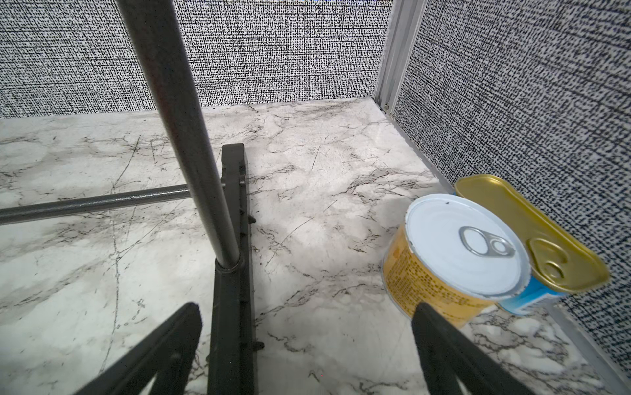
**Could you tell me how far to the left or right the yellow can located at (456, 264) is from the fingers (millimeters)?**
right by 91 millimeters

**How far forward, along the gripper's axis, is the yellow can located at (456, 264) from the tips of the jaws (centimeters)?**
4.2 centimeters

